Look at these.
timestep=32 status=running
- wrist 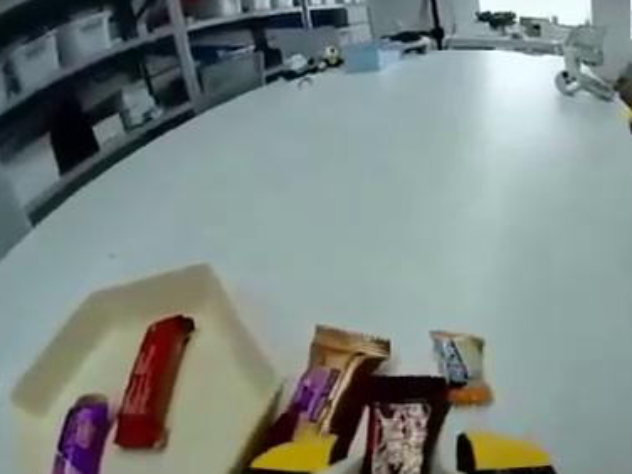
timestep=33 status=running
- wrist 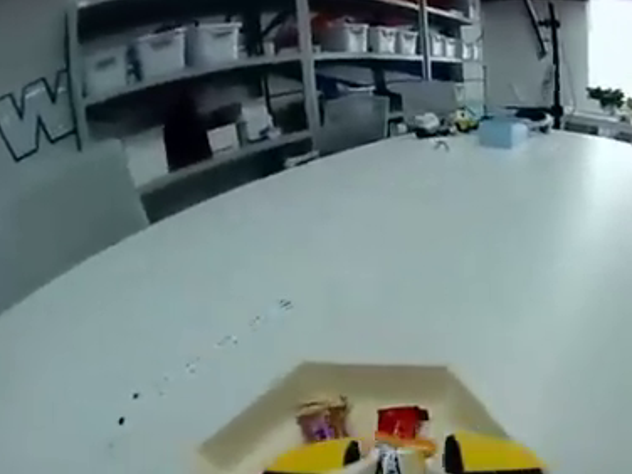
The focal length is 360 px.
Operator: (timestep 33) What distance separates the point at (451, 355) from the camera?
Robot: approximately 0.279 m
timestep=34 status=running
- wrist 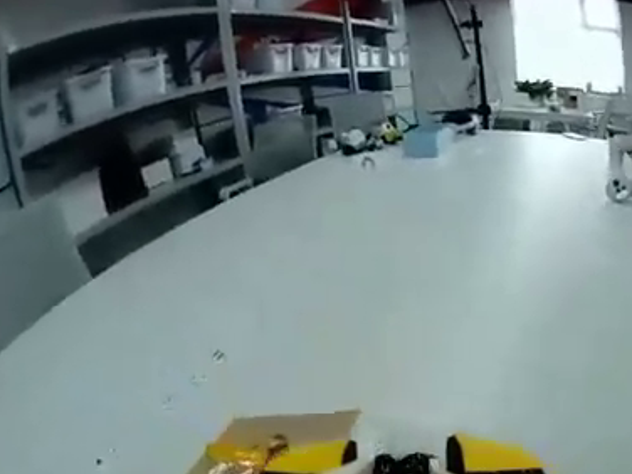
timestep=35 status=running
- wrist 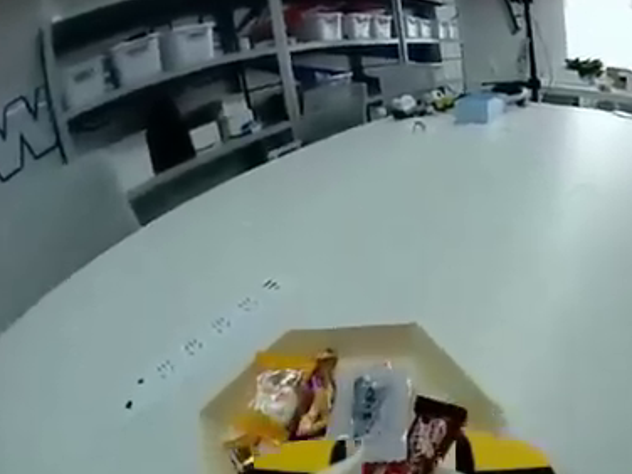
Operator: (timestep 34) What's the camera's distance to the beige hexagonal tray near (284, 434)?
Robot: approximately 0.255 m
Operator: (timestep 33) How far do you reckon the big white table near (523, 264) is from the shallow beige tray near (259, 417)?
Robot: approximately 0.354 m
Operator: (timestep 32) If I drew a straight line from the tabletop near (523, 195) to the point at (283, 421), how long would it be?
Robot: approximately 0.254 m
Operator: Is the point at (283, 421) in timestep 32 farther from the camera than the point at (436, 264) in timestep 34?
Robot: nope
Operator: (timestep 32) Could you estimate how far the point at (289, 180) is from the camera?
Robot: approximately 0.387 m
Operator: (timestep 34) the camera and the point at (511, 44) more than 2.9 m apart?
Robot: yep
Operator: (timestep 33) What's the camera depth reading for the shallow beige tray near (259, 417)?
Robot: approximately 0.230 m
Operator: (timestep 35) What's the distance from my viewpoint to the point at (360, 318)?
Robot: approximately 0.344 m
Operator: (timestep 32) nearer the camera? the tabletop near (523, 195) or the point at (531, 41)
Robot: the tabletop near (523, 195)
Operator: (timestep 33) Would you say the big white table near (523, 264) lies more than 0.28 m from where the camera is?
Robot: yep
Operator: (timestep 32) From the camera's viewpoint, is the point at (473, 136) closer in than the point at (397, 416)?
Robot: nope
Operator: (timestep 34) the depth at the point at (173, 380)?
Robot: approximately 0.375 m
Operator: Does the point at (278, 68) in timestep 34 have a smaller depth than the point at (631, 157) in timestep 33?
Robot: nope
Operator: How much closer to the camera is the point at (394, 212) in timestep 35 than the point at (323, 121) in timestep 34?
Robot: 2.382 m
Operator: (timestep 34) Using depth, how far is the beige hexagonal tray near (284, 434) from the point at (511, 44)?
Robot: approximately 5.618 m
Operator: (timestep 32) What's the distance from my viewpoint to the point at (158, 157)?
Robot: approximately 0.729 m
